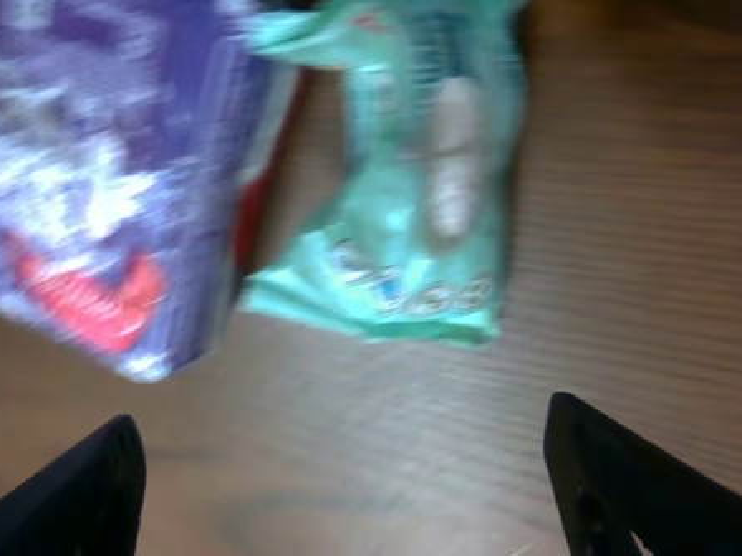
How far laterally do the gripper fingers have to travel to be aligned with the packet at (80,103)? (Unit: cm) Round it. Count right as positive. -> -7
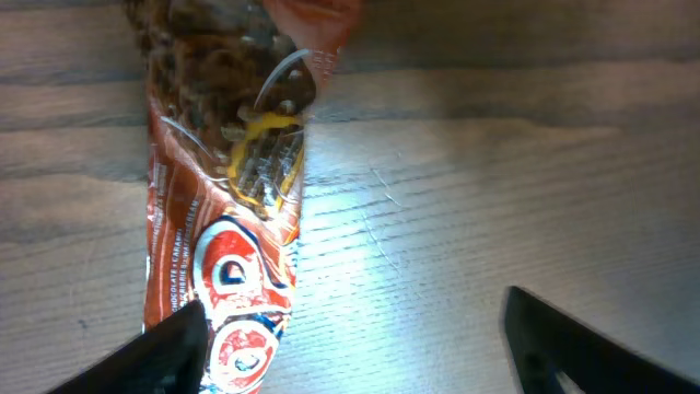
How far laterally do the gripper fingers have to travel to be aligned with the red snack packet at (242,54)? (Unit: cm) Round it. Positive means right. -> -2
